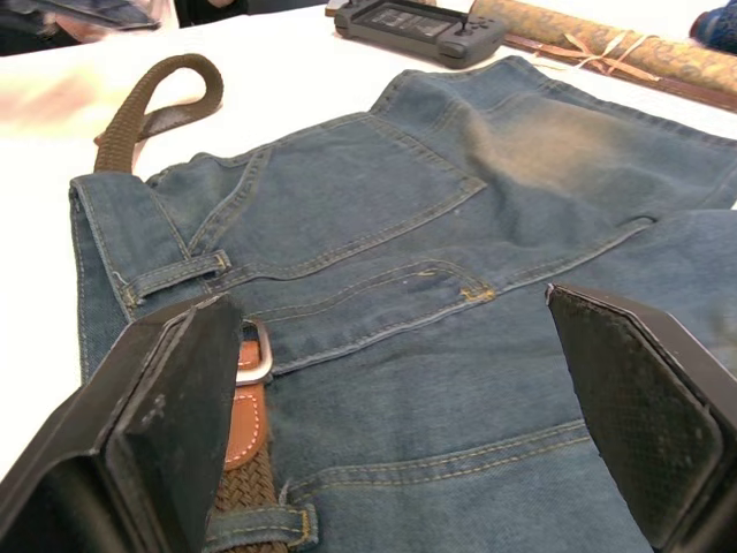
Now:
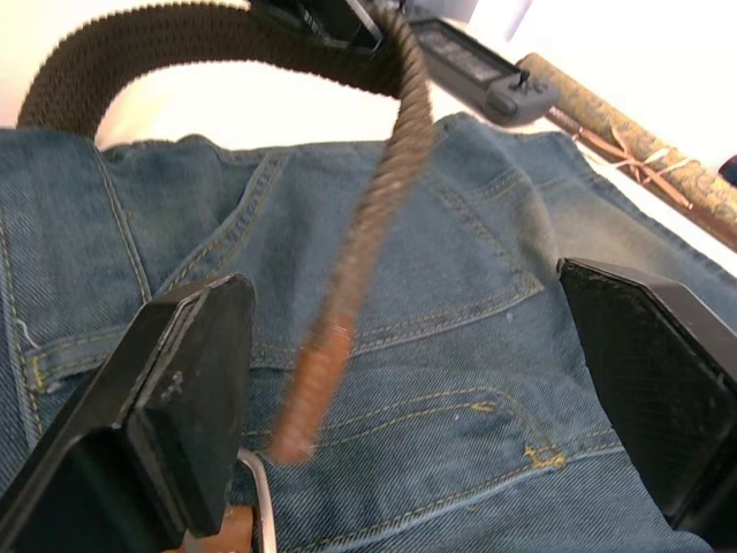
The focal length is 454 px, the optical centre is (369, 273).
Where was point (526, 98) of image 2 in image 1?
[473, 37]
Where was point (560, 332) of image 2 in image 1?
[500, 212]
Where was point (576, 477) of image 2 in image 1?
[502, 301]
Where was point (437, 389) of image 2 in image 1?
[389, 268]
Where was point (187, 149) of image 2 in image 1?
[195, 164]
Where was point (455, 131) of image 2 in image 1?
[402, 88]
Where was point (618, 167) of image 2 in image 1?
[581, 67]
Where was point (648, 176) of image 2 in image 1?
[611, 66]
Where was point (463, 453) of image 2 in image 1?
[409, 301]
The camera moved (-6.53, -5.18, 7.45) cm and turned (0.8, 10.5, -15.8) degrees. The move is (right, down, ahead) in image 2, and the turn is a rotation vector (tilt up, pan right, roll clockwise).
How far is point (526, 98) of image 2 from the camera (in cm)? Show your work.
In image 1: (473, 37)
Lens distortion: small
Corrected for the turn = (473, 37) rotated by (-0.8, -10.5, 15.8) degrees = (445, 78)
Shift in x = 445 − 526 = -81 px
Pixels from centre = 445 − 369 = 76 px
Depth = (focal length × move right − pixels from centre × move ahead) / shift = (454 × (-6.53) − 76 × 7.45) / (-81) = (-2964.62 − 566.2) / (-81) = -3530.82 / (-81) = 43.6 cm
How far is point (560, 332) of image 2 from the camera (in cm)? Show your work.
In image 1: (500, 212)
Lens distortion: small
Corrected for the turn = (500, 212) rotated by (-0.8, -10.5, 15.8) degrees = (425, 246)
Shift in x = 425 − 560 = -135 px
Pixels from centre = 425 − 369 = 56 px
Depth = (focal length × move right − pixels from centre × move ahead) / shift = (454 × (-6.53) − 56 × 7.45) / (-135) = (-2964.62 − 417.2) / (-135) = -3381.82 / (-135) = 25.1 cm
